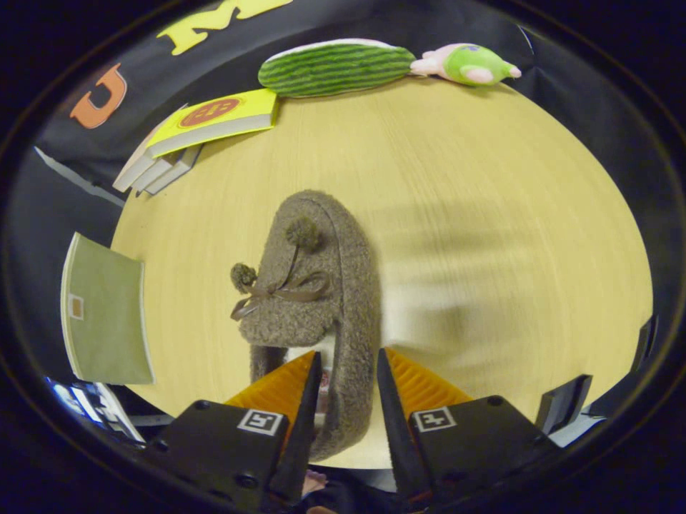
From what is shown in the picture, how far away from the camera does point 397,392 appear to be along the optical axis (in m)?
0.090

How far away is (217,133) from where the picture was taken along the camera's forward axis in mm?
327

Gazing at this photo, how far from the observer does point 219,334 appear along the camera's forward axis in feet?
0.774

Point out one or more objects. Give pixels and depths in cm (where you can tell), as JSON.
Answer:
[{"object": "worktop", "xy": [489, 178], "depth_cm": 20.5}, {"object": "striped plush", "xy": [335, 68]}, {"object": "green toy", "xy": [471, 64]}, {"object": "green pouch", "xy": [103, 314]}, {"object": "fuzzy brown shoe", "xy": [310, 285], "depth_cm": 14.3}]

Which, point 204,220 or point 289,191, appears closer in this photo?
point 289,191

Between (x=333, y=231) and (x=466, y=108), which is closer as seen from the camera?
(x=333, y=231)

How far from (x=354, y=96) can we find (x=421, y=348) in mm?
448

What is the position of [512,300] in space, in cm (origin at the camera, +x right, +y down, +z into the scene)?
(14.5, 4.1, 15.9)

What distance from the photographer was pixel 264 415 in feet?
0.211

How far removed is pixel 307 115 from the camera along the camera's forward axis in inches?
13.29

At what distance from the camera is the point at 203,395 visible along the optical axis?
0.700 ft

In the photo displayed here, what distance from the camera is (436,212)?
21.0cm

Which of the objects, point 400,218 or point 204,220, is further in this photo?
point 204,220

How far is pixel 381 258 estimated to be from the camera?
209 mm

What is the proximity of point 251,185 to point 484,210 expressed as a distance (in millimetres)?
296

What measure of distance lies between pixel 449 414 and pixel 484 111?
422mm

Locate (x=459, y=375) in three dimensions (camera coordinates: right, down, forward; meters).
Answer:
(0.096, 0.110, 0.151)

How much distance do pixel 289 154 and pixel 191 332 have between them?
31.6 centimetres
